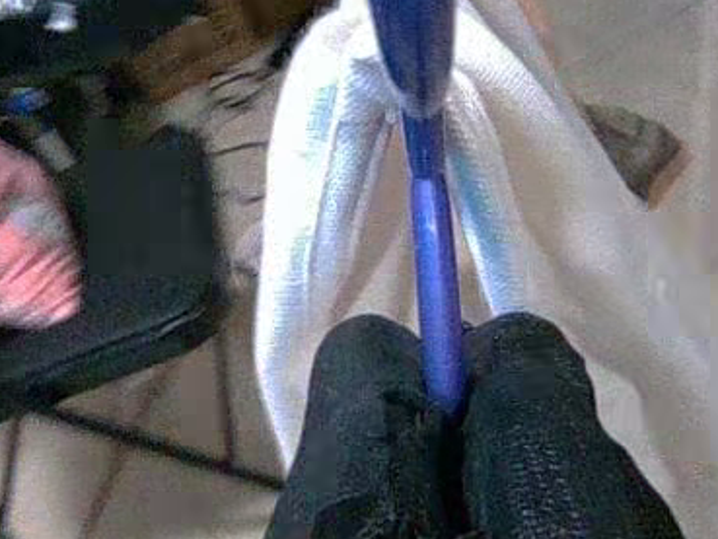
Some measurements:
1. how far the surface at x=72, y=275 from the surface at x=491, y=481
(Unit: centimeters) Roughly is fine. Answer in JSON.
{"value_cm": 88}
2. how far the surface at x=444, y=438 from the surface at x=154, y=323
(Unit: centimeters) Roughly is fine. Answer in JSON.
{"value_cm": 77}
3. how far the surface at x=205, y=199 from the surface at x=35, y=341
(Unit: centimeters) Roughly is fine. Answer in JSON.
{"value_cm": 25}
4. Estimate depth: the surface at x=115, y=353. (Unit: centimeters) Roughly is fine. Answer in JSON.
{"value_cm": 81}
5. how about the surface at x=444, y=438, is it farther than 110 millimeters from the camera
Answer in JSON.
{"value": false}
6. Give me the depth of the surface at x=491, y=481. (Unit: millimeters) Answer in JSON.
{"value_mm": 65}
